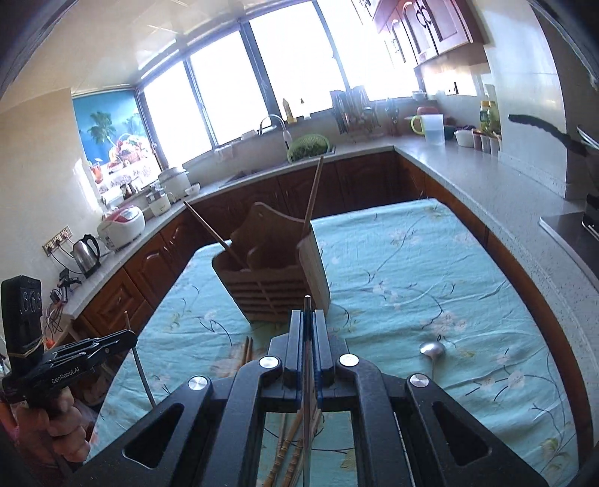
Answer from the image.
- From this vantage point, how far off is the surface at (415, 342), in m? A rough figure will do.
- It's 0.25m away.
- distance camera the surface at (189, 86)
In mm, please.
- 1477mm.
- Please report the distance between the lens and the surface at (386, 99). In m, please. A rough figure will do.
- The camera is 1.27m from the surface at (386, 99).
